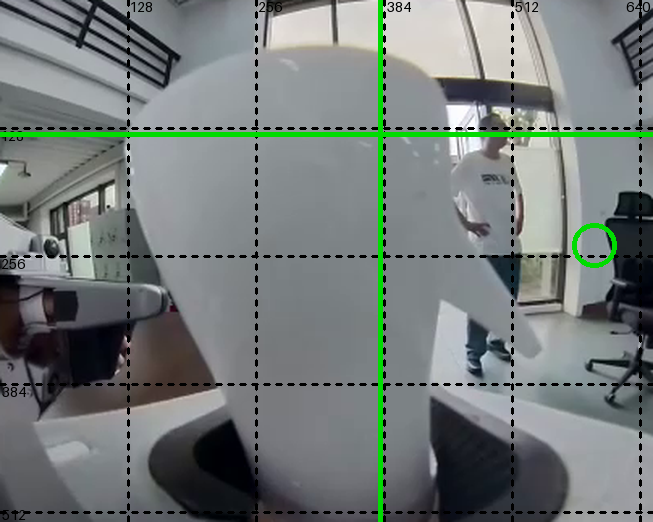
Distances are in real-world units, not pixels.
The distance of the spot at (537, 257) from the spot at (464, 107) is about six feet.
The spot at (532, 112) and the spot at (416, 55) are five feet apart.
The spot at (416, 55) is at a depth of seven feet.
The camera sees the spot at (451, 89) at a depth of seven feet.
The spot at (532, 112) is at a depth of seven feet.
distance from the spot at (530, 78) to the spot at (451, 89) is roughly four feet
